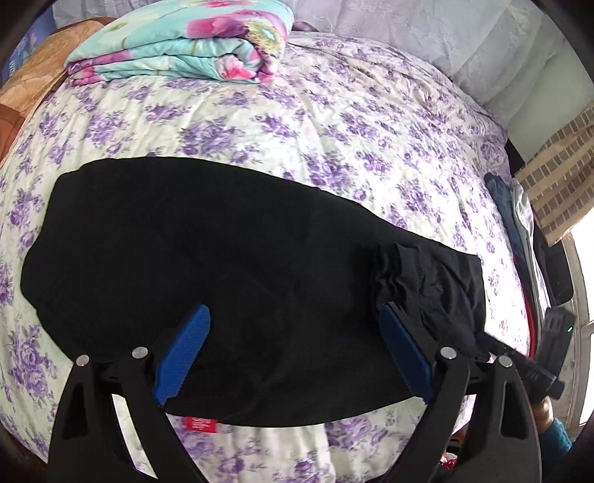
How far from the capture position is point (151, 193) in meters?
0.17

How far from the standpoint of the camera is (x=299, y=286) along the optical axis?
0.19 metres

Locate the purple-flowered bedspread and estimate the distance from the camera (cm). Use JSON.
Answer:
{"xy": [334, 123], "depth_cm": 33.9}

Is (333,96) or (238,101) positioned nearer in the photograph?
(238,101)

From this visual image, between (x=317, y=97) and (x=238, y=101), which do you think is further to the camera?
(x=317, y=97)

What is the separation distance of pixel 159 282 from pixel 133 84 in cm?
33.9

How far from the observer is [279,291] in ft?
0.59

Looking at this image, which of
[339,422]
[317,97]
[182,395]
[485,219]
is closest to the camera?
[182,395]

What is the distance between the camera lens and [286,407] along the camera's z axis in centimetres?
14.0

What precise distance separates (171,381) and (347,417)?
16.3 centimetres

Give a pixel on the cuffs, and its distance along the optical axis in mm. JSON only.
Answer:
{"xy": [401, 268], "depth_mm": 209}

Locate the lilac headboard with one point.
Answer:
(426,29)

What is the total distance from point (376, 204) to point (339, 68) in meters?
0.46

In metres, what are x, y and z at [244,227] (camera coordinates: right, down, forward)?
(-0.042, -0.014, 0.190)

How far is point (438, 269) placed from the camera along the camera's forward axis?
250 mm

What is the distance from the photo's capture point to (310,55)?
1.483 ft

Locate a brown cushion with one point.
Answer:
[22,97]

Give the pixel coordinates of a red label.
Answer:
(200, 424)

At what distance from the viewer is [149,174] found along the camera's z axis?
17.4 cm

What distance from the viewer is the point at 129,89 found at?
0.739 feet

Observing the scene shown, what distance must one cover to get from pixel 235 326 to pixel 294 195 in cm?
13.2

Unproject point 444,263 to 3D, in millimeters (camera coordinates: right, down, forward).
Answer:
(200, 26, 256)
